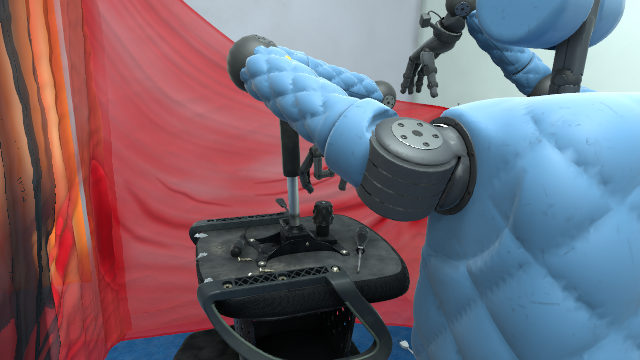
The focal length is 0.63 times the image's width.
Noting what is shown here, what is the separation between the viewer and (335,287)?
0.816 metres

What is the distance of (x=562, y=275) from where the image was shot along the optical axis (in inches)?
15.03

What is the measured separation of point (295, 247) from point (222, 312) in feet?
0.765

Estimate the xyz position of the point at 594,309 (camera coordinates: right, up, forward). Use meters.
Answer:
(0.255, -0.120, 0.378)

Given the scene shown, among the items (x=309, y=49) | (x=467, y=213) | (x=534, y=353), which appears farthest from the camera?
(x=309, y=49)

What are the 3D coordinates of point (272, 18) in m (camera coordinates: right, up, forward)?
(-0.200, 0.681, 1.718)

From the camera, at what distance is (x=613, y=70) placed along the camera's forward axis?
3.654 ft

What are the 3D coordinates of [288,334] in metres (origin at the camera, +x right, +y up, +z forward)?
(-0.093, -0.458, 1.207)

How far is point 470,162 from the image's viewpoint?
46.9 centimetres

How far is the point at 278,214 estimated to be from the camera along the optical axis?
115.7 centimetres

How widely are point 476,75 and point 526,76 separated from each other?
0.732 m

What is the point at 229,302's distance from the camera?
77.8 cm

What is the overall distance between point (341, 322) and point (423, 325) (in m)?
0.552

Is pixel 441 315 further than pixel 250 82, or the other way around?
pixel 250 82

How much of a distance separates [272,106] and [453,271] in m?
0.333

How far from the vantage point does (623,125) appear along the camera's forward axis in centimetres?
37.6

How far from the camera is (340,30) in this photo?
183.1 centimetres

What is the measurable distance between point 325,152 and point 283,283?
388mm

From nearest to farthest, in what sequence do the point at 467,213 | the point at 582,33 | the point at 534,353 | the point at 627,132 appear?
1. the point at 627,132
2. the point at 534,353
3. the point at 467,213
4. the point at 582,33

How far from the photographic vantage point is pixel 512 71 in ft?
3.031

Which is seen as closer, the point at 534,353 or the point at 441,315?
the point at 534,353

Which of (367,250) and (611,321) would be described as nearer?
(611,321)

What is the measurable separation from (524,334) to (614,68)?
103.2 centimetres
